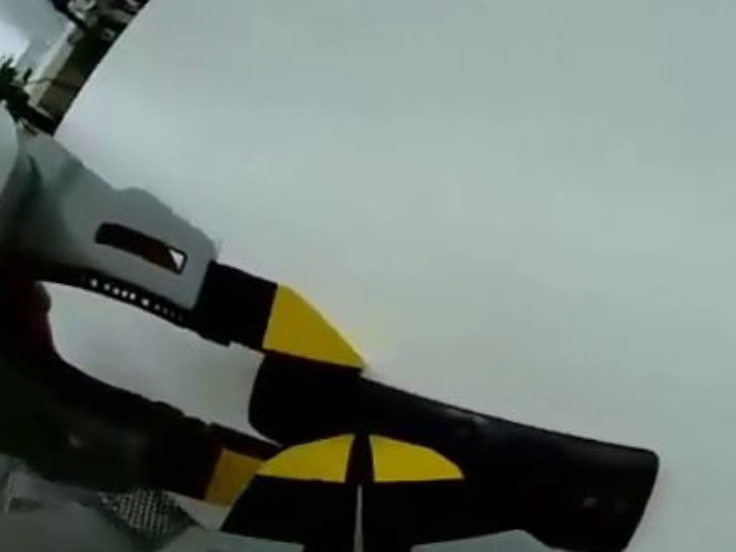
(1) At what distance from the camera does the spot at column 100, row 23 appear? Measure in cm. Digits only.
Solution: 131
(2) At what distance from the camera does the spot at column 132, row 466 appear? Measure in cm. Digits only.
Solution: 9
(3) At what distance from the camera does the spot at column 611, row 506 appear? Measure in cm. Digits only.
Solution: 9
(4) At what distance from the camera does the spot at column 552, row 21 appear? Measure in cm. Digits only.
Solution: 17
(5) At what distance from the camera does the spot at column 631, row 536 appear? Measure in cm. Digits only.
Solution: 9
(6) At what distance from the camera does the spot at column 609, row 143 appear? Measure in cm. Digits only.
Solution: 14
